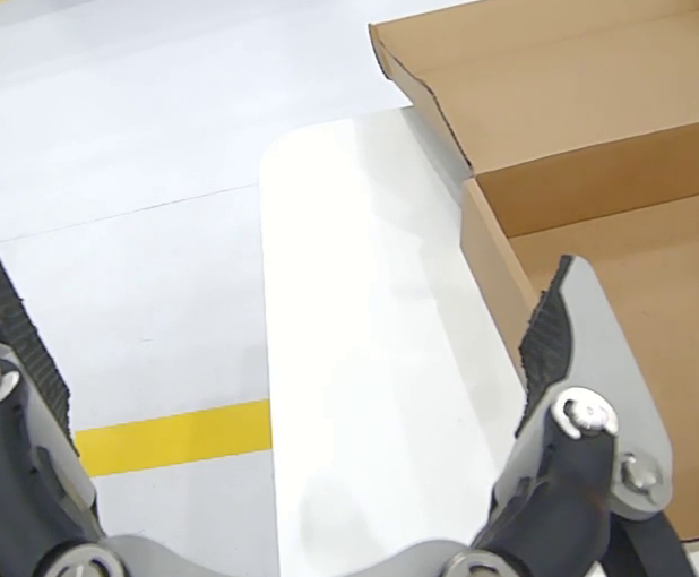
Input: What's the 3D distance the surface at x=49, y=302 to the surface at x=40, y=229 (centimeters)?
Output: ~27.1 cm
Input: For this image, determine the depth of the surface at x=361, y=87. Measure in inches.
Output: ~62.5 in
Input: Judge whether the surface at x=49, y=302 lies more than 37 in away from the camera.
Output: yes
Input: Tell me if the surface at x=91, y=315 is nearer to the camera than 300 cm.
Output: yes
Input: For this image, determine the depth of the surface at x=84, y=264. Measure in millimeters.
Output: ~1292 mm
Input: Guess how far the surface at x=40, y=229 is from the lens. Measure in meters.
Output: ~1.374 m
